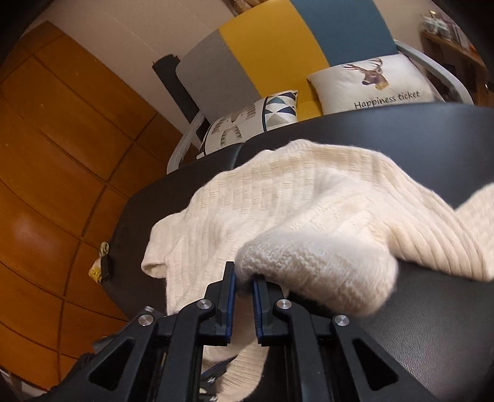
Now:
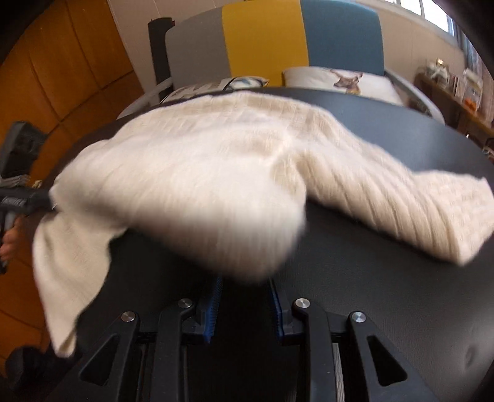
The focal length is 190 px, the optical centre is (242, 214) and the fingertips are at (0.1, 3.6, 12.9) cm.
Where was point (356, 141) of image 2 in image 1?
[416, 188]
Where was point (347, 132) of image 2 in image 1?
[407, 178]
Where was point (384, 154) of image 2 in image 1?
[438, 200]
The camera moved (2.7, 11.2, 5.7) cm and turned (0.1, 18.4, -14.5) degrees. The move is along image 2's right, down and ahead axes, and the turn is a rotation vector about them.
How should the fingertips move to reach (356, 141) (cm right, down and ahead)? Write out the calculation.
Same point in image 1: (416, 188)
Lens distortion: too large to triangulate
Depth by eye ≈ 18.2 cm
Right of the camera ≈ 13.5 cm
Down from the camera ≈ -8.6 cm
Offset = (right, down, depth) - fingertips = (13.5, -8.6, 18.2) - (0.1, 3.6, 12.9) = (13.4, -12.2, 5.3) cm
Would closing now pinch that exact spot? no
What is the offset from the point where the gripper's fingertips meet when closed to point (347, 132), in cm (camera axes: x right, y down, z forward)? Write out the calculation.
Same point in image 1: (407, 178)
Lens distortion: too large to triangulate
Depth by eye ≈ 19.2 cm
Right of the camera ≈ 12.9 cm
Down from the camera ≈ -10.0 cm
Offset = (right, down, depth) - fingertips = (12.9, -10.0, 19.2) - (0.1, 3.6, 12.9) = (12.8, -13.6, 6.3) cm
Would closing now pinch that exact spot? no
